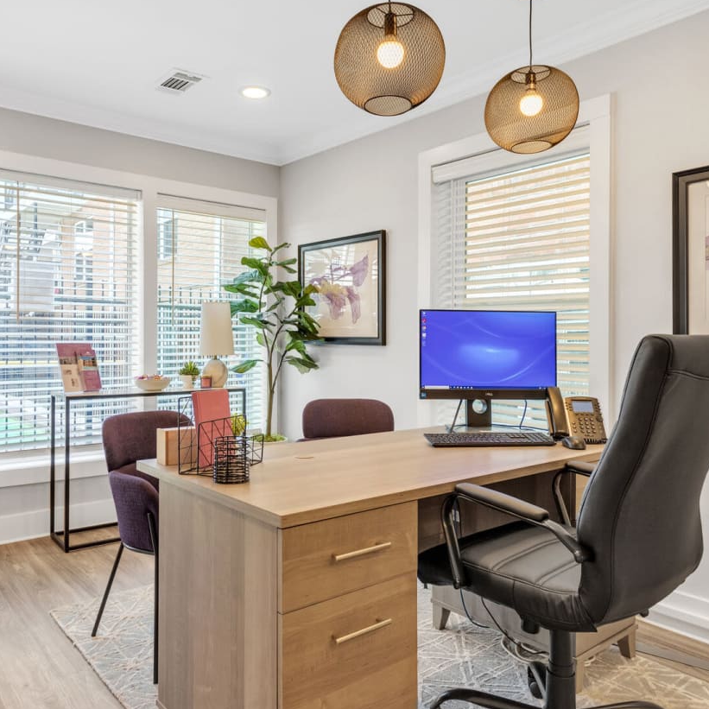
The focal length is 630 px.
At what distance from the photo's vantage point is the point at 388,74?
5.66ft

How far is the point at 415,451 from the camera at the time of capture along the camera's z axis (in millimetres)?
2131

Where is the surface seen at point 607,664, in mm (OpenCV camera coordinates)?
(930, 1139, 2357)

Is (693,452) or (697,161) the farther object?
(697,161)

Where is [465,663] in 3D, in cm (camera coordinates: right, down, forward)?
(41, 114, 236)

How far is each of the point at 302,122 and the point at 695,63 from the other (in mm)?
2376

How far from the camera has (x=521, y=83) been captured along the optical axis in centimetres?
225

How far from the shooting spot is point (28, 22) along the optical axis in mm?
2799

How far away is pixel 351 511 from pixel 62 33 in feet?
8.96

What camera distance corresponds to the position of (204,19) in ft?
9.18

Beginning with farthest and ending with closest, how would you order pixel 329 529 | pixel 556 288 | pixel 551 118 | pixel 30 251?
pixel 30 251, pixel 556 288, pixel 551 118, pixel 329 529

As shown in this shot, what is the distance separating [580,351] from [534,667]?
1545 mm

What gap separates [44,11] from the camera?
2707mm

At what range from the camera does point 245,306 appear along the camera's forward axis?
14.3ft

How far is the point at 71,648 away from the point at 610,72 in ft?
10.9

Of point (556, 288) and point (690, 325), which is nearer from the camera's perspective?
point (690, 325)

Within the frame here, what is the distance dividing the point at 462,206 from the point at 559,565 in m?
2.35

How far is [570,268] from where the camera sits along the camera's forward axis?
3.08m

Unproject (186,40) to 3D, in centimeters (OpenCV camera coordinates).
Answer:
(-81, -152, 300)

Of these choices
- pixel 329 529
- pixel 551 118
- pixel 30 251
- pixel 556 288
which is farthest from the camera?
pixel 30 251

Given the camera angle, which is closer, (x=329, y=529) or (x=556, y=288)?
(x=329, y=529)

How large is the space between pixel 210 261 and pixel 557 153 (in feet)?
8.29

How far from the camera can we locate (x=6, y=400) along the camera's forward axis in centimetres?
371
